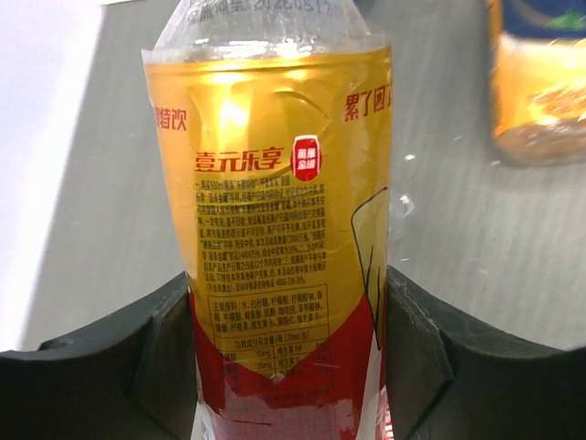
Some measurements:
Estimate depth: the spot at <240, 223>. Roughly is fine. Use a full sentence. Looking through the camera, the spot at <240, 223> is about 0.09 m away.
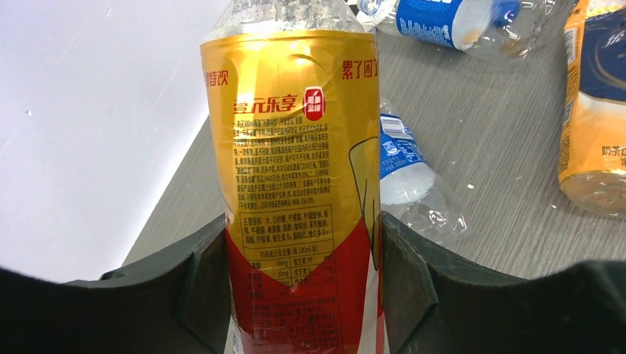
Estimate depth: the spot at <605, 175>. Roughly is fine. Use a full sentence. Looking through the camera, the spot at <605, 175> is about 0.18 m away.
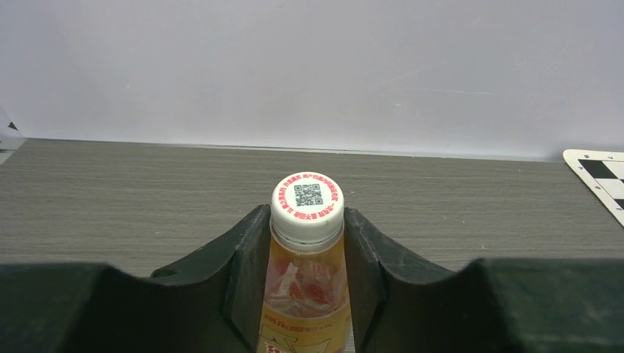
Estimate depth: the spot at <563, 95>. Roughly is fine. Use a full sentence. Looking through the camera, the spot at <563, 95> is about 0.41 m away.
